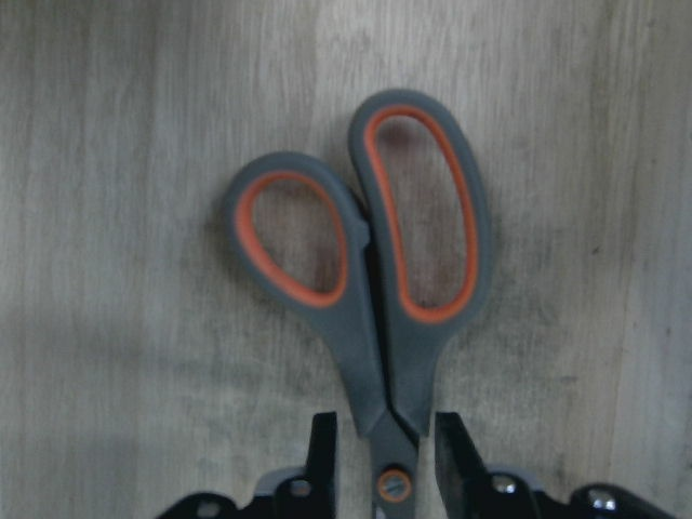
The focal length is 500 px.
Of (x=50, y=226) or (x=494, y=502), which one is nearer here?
(x=494, y=502)

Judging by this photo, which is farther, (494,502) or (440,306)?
(440,306)

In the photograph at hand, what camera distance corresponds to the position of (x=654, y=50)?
0.487 feet

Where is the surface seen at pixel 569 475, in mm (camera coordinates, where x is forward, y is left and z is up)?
(163, -72, -70)

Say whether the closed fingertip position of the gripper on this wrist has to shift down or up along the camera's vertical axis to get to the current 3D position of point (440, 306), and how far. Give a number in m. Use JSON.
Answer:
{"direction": "up", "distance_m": 0.043}

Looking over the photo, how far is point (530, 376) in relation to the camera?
16.1 cm

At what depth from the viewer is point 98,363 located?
170 mm

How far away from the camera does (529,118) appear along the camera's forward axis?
0.15 m

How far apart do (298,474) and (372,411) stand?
0.04m

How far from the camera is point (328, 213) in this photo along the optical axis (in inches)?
6.28

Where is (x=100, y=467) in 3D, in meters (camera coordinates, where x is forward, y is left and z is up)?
(0.174, 0.086, -0.072)

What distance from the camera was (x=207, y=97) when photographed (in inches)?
6.23

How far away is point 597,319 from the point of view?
15.8cm

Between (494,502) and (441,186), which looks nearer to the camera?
(494,502)

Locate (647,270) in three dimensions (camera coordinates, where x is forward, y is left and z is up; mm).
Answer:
(155, -93, -3)

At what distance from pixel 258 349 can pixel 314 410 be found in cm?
2.7

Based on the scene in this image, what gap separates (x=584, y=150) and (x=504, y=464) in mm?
95

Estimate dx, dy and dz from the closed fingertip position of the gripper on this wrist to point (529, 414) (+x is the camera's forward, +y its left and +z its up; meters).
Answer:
(0.002, -0.047, 0.008)

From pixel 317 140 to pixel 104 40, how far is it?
0.07 m

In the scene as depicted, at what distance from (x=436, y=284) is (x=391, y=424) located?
4.6 cm

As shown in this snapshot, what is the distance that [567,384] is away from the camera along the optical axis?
0.16 m

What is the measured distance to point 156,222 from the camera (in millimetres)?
163

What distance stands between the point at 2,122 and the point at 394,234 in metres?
0.13

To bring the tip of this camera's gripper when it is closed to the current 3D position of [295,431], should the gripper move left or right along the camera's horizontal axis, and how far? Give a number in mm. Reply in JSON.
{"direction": "left", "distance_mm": 29}

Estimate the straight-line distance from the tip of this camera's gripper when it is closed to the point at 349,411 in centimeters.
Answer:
1.5
